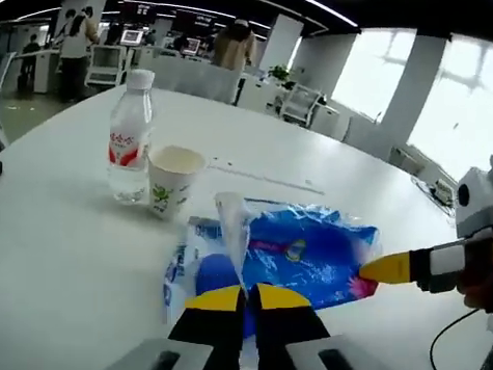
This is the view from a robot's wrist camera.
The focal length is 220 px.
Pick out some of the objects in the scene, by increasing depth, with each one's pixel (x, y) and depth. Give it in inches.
clear plastic bottle: [132, 117]; 8.3 in
paper cup: [172, 170]; 9.2 in
white office chair: [107, 67]; 75.1 in
computer monitor: [130, 37]; 95.3 in
computer monitor: [192, 47]; 105.7 in
white office chair: [299, 105]; 123.4 in
green potted plant: [280, 73]; 128.0 in

